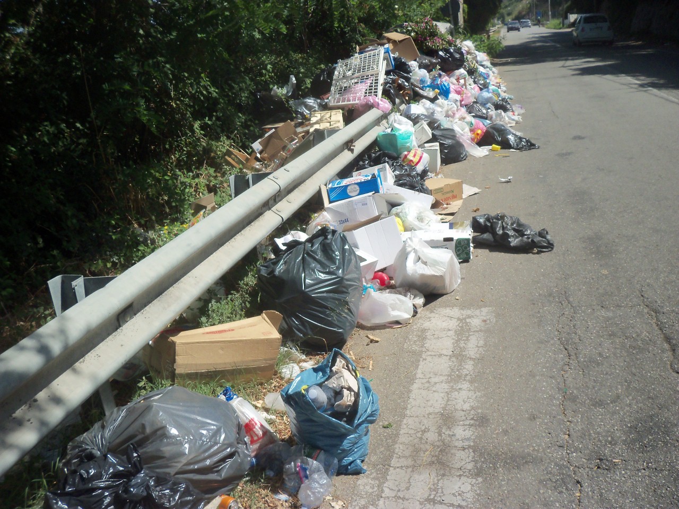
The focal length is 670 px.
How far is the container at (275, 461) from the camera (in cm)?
246.0
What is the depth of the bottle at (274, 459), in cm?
246.0
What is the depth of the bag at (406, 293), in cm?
389.0
